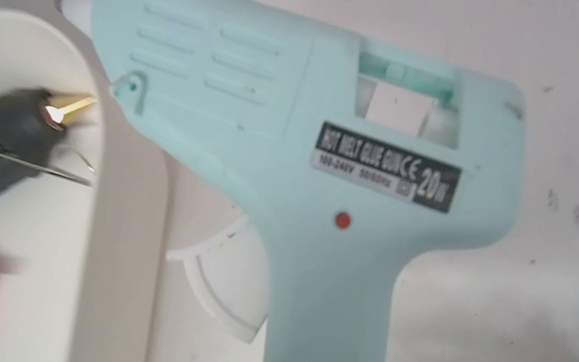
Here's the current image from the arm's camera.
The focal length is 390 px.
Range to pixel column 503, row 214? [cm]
8.1 cm
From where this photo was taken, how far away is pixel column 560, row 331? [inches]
7.2 in
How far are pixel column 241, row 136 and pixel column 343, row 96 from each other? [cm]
2.3 cm
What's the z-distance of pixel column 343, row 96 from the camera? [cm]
8.4 cm
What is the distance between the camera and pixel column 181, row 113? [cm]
8.3 cm
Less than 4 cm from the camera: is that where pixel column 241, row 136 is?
no
